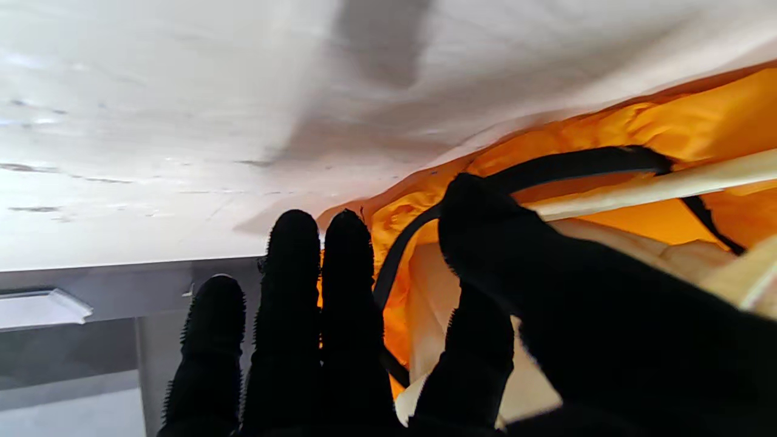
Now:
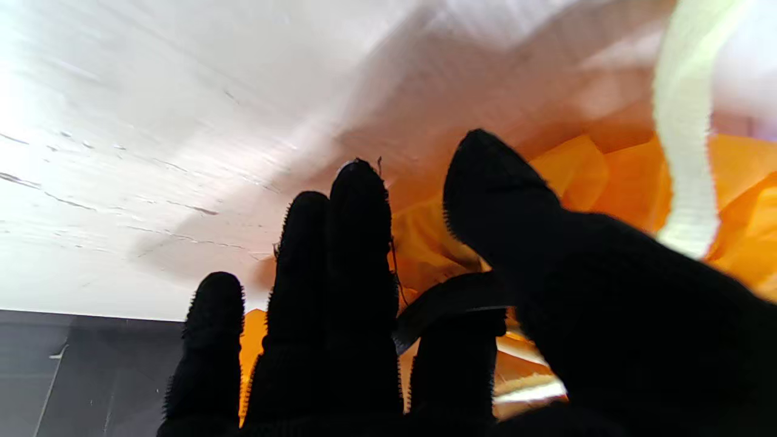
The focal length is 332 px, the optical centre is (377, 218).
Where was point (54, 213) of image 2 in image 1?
[98, 191]
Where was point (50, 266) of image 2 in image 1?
[138, 231]
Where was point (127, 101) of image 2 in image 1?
[38, 26]
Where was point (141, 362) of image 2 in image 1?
[257, 291]
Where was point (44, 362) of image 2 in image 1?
[179, 299]
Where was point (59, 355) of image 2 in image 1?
[190, 293]
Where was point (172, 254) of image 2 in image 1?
[241, 207]
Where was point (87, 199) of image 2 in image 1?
[115, 172]
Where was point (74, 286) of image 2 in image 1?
[173, 242]
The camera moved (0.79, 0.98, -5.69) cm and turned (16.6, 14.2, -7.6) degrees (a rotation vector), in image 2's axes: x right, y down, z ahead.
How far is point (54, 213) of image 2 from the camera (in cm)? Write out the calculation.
Match in image 1: (98, 191)
Lens distortion: small
Corrected for the turn = (98, 191) rotated by (-16.6, -14.2, 7.6) degrees = (-83, 240)
Disparity in x = -83 − 54 = -137 px
Pixels from centre = -83 − 377 = -460 px
Depth = (focal length × move right − pixels from centre × move ahead) / disparity = (332 × 0.79 − (-460) × (-5.69)) / (-137) = (262.28 − 2617.4) / (-137) = -2355.12 / (-137) = 17.2 cm
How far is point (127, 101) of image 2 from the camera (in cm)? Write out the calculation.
Match in image 1: (38, 26)
Lens distortion: too large to triangulate
Depth ≈ 11.3 cm
